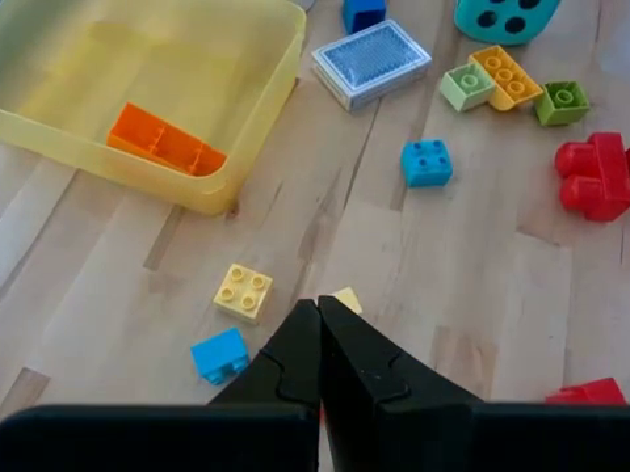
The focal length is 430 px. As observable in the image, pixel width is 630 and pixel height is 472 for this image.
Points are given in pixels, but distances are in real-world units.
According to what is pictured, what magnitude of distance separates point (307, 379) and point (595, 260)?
0.347 m

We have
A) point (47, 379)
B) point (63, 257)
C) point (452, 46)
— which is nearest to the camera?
point (47, 379)

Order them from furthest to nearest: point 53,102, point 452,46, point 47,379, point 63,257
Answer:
point 452,46 → point 53,102 → point 63,257 → point 47,379

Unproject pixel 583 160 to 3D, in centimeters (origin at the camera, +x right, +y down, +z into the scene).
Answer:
(20.8, -5.9, 34.9)

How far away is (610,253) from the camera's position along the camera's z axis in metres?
0.343

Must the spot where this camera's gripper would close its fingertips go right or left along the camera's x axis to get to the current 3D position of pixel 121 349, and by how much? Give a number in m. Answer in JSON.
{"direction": "left", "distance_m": 0.137}

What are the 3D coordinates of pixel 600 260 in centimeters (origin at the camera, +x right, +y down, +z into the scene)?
(21.5, 1.9, 34.0)

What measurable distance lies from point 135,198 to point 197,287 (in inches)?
3.81

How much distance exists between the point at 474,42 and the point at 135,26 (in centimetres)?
34.3

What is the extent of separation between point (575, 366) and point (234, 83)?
0.359 metres

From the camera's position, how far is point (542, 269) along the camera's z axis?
33.4cm

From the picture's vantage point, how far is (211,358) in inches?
10.17

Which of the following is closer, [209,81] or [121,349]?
[121,349]

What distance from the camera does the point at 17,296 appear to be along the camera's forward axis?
0.298 meters

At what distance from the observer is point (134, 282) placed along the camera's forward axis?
309 millimetres

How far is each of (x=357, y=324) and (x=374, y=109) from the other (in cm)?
33.5

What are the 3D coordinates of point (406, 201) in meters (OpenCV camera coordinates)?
(0.073, -0.028, 0.353)

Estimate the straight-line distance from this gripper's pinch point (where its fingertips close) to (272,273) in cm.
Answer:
21.2

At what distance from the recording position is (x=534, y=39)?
442mm

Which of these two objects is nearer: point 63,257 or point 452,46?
point 63,257

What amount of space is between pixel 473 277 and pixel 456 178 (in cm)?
8.7

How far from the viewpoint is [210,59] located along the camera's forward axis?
0.410m

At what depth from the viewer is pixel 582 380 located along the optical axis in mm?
300

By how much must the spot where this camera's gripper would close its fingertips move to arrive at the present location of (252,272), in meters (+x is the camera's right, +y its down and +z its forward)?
(-0.045, 0.005, 0.189)

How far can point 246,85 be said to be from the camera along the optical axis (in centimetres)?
39.8

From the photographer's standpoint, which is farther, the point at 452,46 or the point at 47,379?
the point at 452,46

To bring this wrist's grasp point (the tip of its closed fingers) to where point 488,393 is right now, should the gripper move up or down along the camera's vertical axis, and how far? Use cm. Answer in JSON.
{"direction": "down", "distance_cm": 8.5}
